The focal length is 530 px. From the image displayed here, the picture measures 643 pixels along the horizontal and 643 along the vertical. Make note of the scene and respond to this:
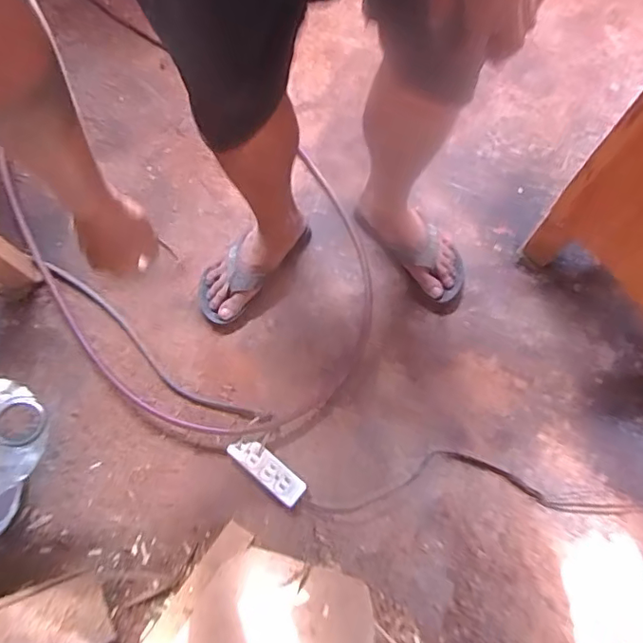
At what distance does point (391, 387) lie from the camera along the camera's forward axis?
0.921 metres

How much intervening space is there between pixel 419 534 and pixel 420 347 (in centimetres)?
31.0

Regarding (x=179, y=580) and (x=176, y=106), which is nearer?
(x=179, y=580)

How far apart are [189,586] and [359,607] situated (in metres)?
0.247

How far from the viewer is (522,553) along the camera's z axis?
0.841 metres

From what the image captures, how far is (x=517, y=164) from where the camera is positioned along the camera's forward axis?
1063 millimetres

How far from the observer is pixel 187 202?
3.424ft

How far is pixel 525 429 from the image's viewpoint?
35.23 inches

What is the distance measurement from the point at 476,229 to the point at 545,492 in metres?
0.481

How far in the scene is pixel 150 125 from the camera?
3.595 feet

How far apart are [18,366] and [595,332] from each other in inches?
40.25

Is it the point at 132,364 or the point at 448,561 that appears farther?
the point at 132,364

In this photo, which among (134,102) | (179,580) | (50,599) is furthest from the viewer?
(134,102)

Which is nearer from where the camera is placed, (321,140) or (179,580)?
(179,580)

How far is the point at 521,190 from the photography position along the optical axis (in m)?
1.032

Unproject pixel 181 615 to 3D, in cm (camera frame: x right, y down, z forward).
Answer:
(-18.9, 39.8, 71.7)

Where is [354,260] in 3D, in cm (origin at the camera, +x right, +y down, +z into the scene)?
(6.2, -11.5, 99.8)

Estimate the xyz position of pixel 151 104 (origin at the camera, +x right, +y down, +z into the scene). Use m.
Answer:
(-0.356, -0.453, 1.110)

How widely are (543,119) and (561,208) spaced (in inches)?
14.29

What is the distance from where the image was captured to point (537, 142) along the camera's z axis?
1.079 metres

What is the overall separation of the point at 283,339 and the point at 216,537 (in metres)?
0.343

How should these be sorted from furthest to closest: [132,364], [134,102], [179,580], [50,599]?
[134,102], [132,364], [179,580], [50,599]

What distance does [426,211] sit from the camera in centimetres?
101.6
